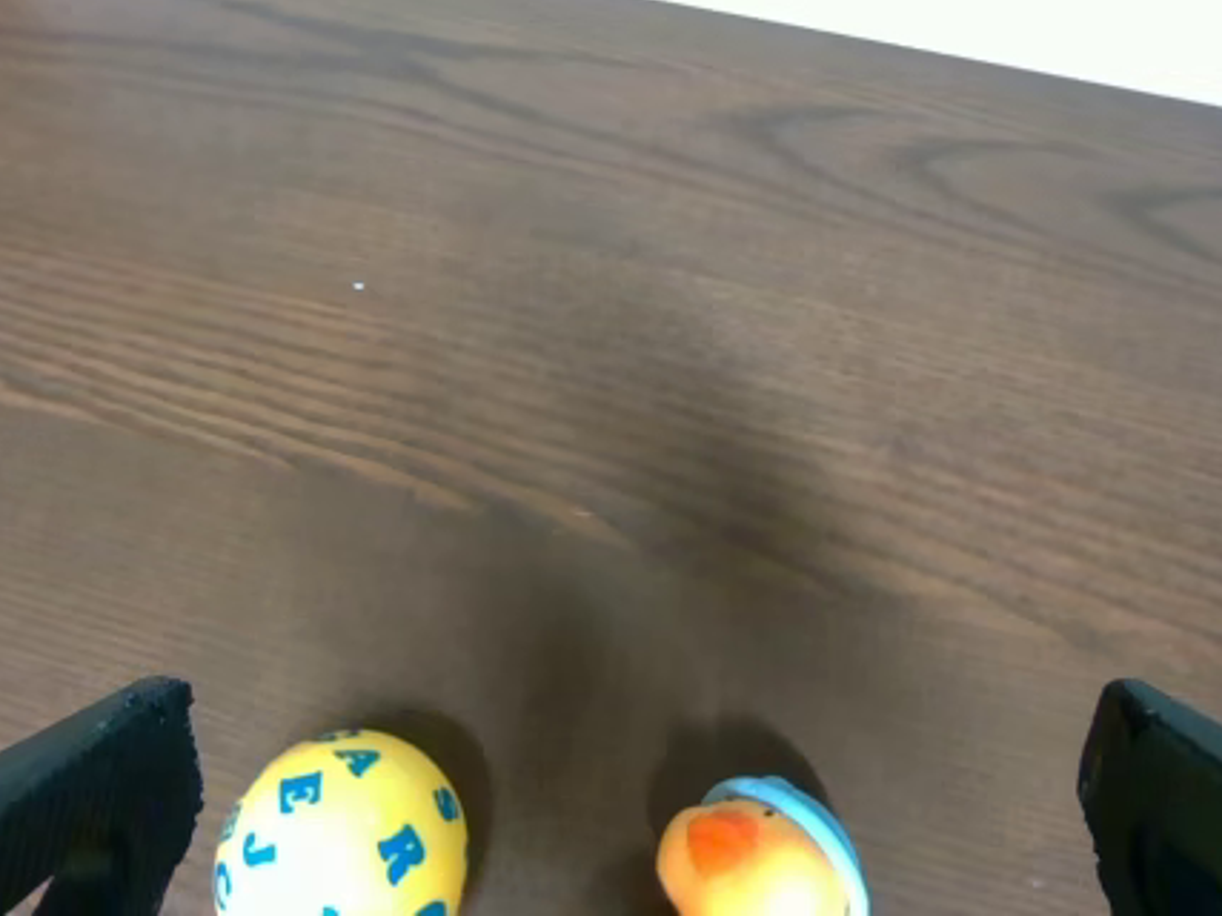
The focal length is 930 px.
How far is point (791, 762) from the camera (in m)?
0.31
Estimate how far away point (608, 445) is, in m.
0.38
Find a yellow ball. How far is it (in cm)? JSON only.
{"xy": [344, 834], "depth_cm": 23.1}
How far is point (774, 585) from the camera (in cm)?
34.5
